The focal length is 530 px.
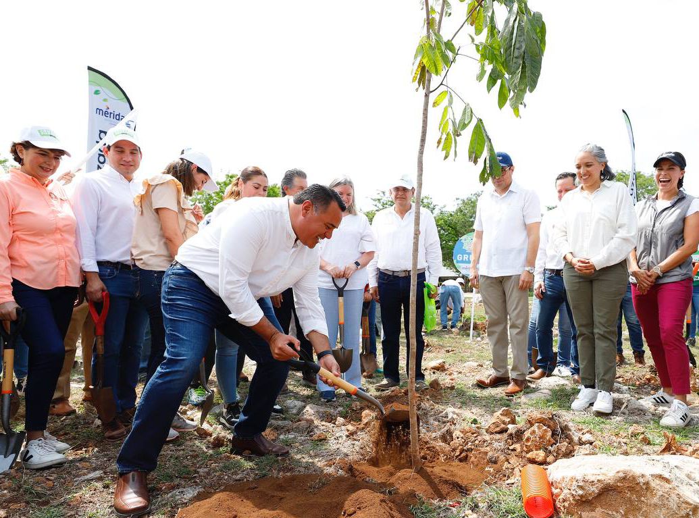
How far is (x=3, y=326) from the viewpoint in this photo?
331 centimetres

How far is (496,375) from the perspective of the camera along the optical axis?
5.45m

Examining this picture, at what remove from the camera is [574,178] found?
6.15 m

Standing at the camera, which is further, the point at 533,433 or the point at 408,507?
the point at 533,433

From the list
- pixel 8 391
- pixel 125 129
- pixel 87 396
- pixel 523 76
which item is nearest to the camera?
pixel 523 76

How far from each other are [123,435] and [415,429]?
220 cm

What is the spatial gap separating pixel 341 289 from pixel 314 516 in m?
2.70

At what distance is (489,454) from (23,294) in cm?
317

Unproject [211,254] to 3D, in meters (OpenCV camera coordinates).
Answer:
(-0.82, -0.03, 3.16)

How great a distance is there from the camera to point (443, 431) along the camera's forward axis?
13.1ft

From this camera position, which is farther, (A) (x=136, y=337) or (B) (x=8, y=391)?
(A) (x=136, y=337)

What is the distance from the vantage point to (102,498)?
9.84 feet

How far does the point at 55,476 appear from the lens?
328cm

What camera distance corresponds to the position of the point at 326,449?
3.75 meters

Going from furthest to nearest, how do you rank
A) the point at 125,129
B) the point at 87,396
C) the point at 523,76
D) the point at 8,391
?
the point at 87,396 > the point at 125,129 > the point at 8,391 > the point at 523,76

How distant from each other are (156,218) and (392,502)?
8.35 ft

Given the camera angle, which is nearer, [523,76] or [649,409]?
[523,76]

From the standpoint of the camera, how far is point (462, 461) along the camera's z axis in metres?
3.48

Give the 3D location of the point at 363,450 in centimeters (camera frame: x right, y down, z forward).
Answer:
(10, 133, 370)

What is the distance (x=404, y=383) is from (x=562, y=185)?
2890 millimetres

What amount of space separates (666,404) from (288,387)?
347 cm

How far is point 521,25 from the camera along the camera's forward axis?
2.37 metres

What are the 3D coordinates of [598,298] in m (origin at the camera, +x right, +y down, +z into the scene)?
(2.05, 0.33, 4.40)
